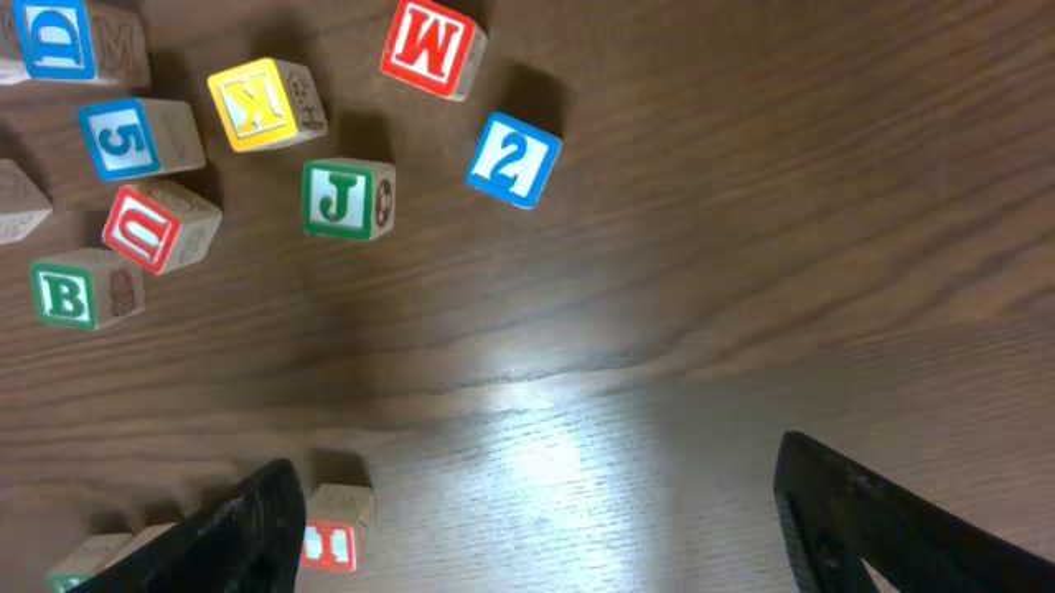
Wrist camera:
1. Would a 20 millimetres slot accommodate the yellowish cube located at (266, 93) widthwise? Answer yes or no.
No.
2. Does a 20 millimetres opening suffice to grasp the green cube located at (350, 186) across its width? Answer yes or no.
No.
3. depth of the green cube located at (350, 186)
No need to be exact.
218 millimetres.
